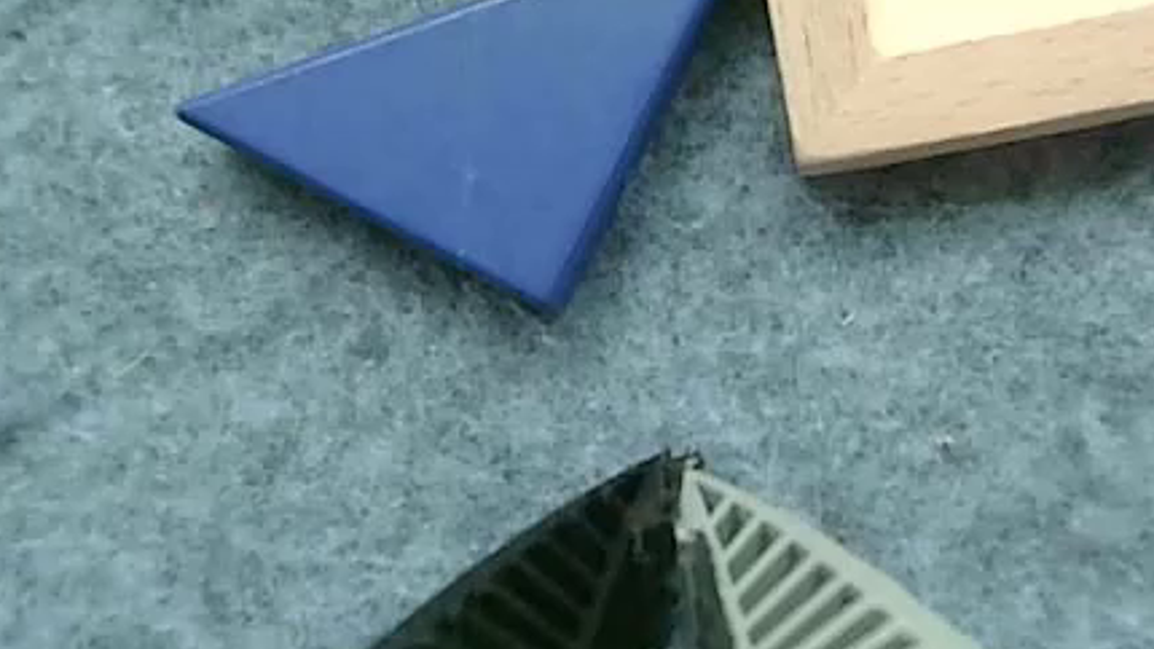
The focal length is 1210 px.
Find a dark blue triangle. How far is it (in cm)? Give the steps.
Location: (484, 127)
Edge pixels: (462, 8), (564, 302)
Size in pixels = √((564 − 462)² + (302 − 8)²) = 311 px
Actual size ≈ 3.3 cm
Distance = focal length × actual size / size in pixels = 1210 × 3.3 / 311 = 12.8 cm
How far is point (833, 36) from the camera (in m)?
0.126
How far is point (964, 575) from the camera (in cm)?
13.1
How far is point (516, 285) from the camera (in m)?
0.127
